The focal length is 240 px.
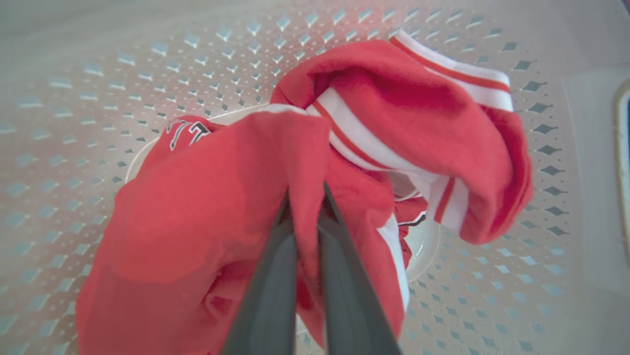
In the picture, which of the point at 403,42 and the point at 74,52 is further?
the point at 403,42

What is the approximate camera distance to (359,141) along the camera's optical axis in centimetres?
10.6

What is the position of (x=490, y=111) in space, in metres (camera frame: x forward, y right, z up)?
(0.098, 0.073, 0.025)

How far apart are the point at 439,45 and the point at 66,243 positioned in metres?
0.223

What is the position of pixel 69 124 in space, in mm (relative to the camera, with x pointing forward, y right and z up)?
(102, -111, 21)

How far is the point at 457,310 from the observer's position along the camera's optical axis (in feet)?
0.576

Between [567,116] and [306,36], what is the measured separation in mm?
139

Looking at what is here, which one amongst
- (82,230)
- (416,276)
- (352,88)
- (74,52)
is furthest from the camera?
(416,276)

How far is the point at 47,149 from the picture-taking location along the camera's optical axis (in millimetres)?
100

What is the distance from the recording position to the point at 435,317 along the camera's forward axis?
180 mm

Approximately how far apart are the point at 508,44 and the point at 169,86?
17.5 cm

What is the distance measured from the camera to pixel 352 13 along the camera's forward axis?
0.101 meters

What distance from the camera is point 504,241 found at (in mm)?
169

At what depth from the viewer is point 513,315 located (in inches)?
5.95

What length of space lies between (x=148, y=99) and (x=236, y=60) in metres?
0.053

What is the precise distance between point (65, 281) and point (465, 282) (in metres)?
0.257

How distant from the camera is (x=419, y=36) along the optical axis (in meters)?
0.123

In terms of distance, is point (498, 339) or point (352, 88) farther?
point (498, 339)

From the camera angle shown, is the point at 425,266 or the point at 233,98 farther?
the point at 425,266

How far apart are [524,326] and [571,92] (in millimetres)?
140

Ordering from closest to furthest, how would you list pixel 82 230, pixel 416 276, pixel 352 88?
pixel 352 88 < pixel 82 230 < pixel 416 276

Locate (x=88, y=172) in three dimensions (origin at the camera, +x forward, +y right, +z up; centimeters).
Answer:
(13.0, -12.8, -0.1)

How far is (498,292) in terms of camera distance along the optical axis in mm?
165
